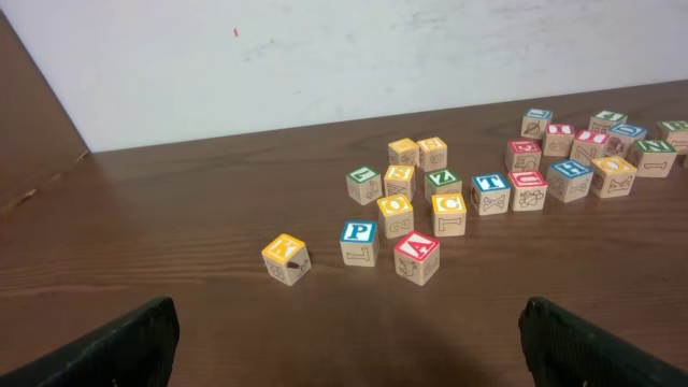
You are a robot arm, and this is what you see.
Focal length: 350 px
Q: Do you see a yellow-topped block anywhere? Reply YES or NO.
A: YES
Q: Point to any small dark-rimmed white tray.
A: I don't see the small dark-rimmed white tray anywhere in the frame.
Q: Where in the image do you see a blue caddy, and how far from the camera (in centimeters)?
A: I can't see the blue caddy here.
